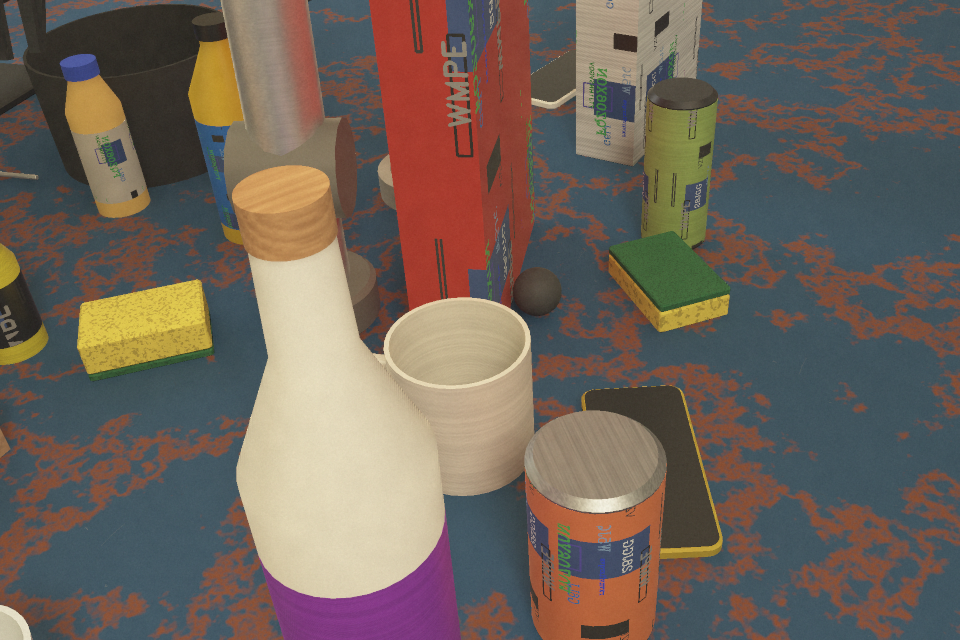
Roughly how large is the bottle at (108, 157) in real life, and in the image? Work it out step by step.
Real size: about 14.8 cm
Edges: (75, 55), (128, 215)
Size in the image = sqrt((128 - 75)^2 + (215 - 55)^2) = 169 px
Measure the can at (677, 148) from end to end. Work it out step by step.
Real size: about 11.9 cm
Edges: (670, 230), (684, 78)
Size in the image = sqrt((684 - 670)^2 + (230 - 78)^2) = 153 px
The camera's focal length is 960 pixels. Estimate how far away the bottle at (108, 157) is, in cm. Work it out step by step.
Depth = focal length * real size / size in the image = 960 * 14.8 / 169 = 84.1 cm
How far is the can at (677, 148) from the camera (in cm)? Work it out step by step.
Depth = focal length * real size / size in the image = 960 * 11.9 / 153 = 74.7 cm
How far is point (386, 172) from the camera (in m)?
0.888
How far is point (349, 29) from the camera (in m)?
1.263
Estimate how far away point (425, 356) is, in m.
0.628
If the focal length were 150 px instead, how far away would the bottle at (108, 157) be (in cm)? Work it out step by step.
Depth = focal length * real size / size in the image = 150 * 14.8 / 169 = 13.1 cm
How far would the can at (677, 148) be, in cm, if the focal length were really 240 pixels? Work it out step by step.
Depth = focal length * real size / size in the image = 240 * 11.9 / 153 = 18.7 cm
